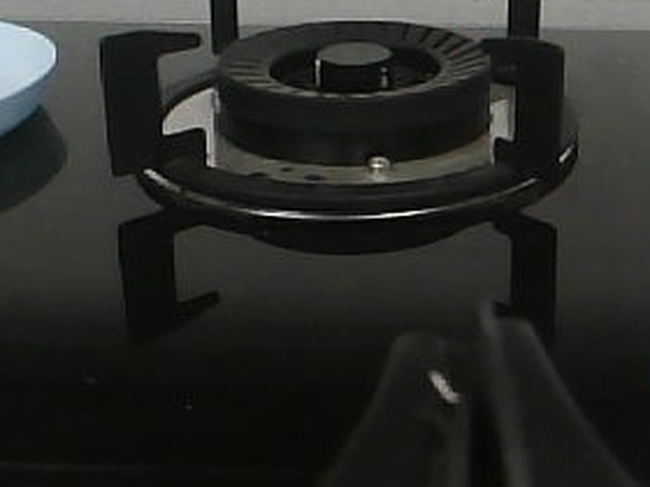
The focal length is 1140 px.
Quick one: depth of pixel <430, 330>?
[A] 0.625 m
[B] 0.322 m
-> B
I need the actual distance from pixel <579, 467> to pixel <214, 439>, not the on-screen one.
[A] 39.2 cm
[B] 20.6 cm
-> B
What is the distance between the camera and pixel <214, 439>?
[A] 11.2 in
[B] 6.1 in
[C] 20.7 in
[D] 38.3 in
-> A
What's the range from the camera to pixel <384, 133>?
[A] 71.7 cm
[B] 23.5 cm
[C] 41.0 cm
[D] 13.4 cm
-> C
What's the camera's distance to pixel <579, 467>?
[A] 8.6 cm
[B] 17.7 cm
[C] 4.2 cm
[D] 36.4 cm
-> A
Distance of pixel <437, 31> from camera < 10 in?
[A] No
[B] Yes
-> A
